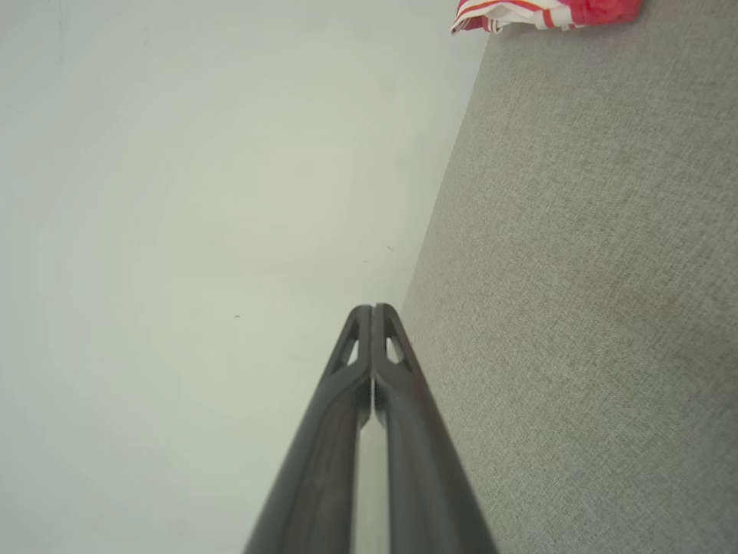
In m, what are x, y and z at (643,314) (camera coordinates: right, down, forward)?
(0.116, 0.016, 0.153)

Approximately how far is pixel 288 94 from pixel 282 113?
0.027m

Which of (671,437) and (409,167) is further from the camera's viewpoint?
(409,167)

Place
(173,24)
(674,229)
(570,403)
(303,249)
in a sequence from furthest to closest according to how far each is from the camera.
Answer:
(303,249), (173,24), (570,403), (674,229)

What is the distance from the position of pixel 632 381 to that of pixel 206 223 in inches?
23.37

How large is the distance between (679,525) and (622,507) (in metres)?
0.023

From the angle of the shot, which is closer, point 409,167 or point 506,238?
point 506,238

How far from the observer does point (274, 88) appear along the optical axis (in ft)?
1.831

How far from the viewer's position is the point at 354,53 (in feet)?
1.807

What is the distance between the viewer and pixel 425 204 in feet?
2.071

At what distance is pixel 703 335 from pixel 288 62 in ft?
1.893

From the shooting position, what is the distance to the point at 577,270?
193mm

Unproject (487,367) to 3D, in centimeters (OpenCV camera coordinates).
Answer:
(8.2, 6.3, 25.6)

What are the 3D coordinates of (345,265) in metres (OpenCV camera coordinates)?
(-0.041, -0.021, 0.658)

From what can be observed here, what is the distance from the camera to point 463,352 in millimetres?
295

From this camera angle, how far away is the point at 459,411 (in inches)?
11.06

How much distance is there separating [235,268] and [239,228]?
67 millimetres

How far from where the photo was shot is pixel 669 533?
0.124 meters

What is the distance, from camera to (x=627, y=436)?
5.81 inches

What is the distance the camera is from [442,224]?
16.25 inches

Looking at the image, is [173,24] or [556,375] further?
[173,24]

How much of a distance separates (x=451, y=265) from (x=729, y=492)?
26.6 cm

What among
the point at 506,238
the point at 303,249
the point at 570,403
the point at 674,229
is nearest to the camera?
the point at 674,229
